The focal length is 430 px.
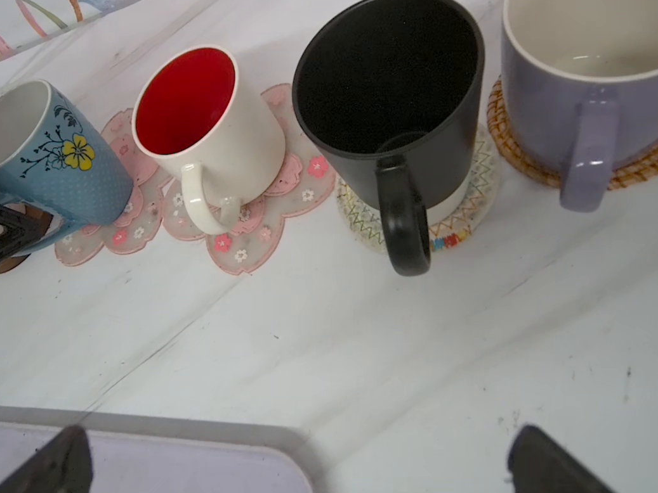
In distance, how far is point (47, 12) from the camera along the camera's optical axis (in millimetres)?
539

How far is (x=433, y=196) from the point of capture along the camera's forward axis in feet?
0.73

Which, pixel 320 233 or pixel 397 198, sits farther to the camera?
pixel 320 233

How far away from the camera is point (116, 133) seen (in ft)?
1.34

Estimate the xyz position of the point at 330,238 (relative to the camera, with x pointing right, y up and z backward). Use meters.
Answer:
(-0.001, 0.007, -0.297)

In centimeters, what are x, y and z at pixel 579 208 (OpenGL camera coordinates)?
(11.0, 1.7, -19.9)

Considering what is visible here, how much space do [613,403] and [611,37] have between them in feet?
0.60

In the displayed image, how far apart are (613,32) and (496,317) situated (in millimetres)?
162

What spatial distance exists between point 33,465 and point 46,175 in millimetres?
272

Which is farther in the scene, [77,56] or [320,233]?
[77,56]

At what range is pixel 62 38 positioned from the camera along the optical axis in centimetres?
51.4

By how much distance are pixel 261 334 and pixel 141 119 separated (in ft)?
0.53

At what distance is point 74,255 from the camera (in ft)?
1.21

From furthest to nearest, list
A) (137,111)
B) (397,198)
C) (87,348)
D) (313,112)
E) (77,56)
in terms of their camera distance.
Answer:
1. (77,56)
2. (87,348)
3. (137,111)
4. (313,112)
5. (397,198)

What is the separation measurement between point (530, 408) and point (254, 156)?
0.692ft

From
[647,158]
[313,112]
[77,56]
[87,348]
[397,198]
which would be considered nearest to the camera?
[397,198]

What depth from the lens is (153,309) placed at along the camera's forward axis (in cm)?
32.5

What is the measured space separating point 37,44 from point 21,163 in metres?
0.45

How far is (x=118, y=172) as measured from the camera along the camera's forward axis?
0.35 metres

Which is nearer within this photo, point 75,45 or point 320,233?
point 320,233

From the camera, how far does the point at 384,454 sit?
243mm

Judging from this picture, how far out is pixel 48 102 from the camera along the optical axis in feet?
0.90

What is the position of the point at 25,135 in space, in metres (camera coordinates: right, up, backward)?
(-0.237, 0.081, -0.307)
